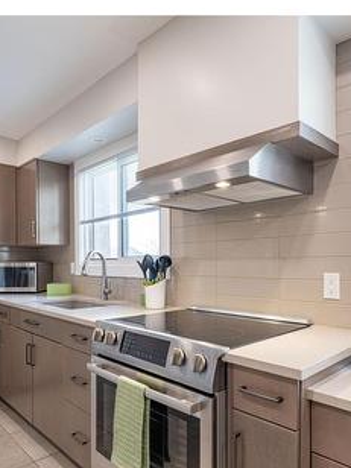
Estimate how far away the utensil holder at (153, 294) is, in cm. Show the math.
Edge pixels: (157, 281), (157, 309)
Physical size ≈ 17.8 cm
Apparent size = 309 - 281 = 28 px
Focal length ≈ 340 px
Depth = focal length * physical size / apparent size = 340 * 17.8 / 28 = 216.1 cm
